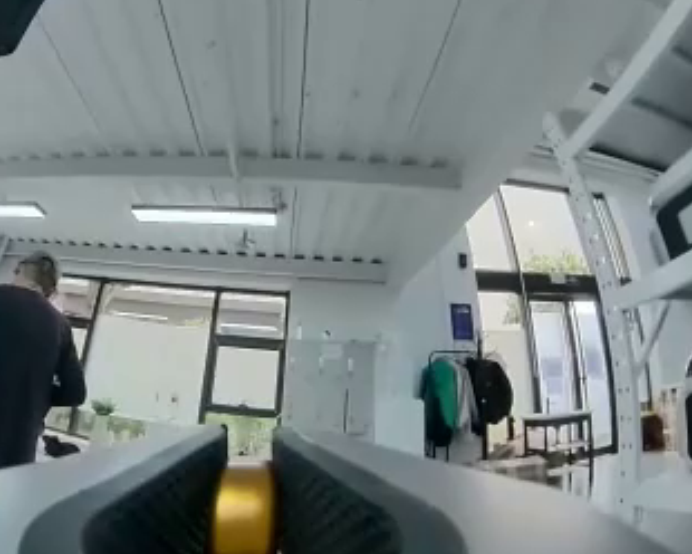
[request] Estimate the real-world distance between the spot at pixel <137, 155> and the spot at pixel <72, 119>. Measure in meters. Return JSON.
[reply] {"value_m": 0.519}
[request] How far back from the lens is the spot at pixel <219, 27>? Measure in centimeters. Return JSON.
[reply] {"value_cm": 127.3}
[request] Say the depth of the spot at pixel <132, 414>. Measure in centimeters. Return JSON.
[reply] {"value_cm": 295.0}
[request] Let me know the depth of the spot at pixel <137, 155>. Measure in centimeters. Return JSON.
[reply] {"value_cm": 198.2}
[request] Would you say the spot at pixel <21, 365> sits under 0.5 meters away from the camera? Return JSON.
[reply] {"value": false}
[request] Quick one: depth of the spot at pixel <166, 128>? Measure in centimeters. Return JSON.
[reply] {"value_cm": 180.1}
